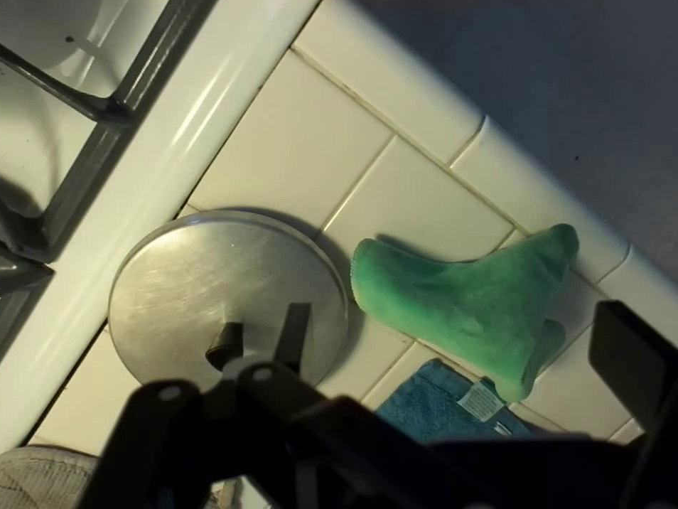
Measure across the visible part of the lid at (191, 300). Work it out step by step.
Real span ≈ 15.1 cm
Edge pixels: (109, 305), (344, 293)
Apparent span = sqrt((344 - 109)^2 + (305 - 293)^2) = 235 px
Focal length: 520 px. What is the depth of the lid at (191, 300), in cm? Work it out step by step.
Depth = focal length * real span / apparent span = 520 * 15.1 / 235 = 33.4 cm
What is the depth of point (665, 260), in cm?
166.8
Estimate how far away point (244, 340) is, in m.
0.352
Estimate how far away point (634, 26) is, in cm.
131.7
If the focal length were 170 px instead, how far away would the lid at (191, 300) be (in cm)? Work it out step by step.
Depth = focal length * real span / apparent span = 170 * 15.1 / 235 = 10.9 cm
